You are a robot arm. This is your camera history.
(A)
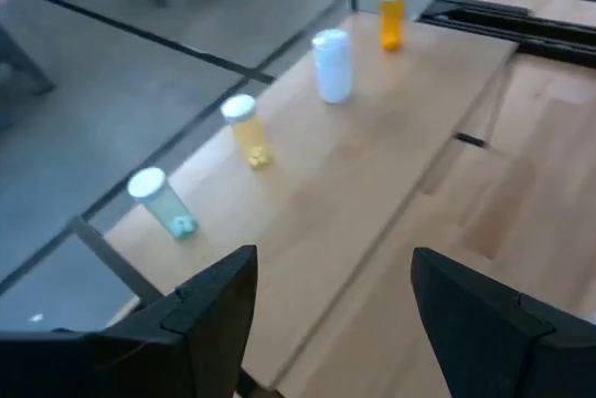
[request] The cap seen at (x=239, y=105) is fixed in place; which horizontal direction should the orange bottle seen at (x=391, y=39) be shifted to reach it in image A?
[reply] Left.
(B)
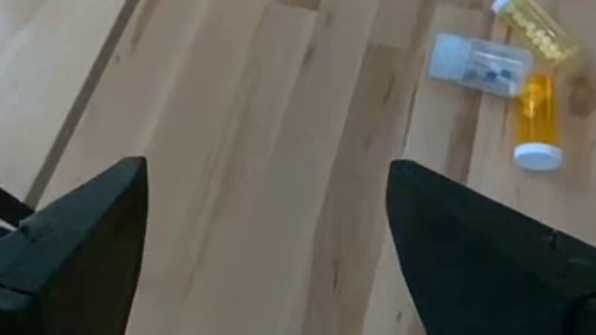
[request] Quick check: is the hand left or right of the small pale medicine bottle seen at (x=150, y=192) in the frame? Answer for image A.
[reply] Right.
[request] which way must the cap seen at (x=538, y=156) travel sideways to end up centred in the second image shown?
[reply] Left.
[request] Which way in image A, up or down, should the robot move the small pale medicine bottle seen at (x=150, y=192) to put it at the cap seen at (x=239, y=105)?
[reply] Up.
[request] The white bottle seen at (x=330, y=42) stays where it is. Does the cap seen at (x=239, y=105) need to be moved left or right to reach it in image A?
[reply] Right.
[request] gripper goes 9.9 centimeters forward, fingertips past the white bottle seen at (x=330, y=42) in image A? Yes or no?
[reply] No.
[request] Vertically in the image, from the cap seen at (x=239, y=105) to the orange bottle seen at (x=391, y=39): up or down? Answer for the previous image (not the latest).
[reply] Up.
